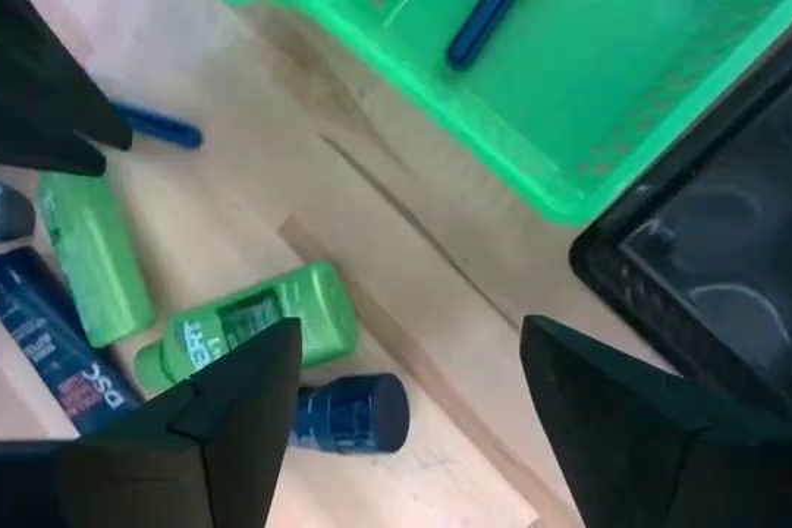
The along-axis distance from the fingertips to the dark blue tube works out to 0.041 m.
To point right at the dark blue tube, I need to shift 0.021 m to the left and 0.052 m down.
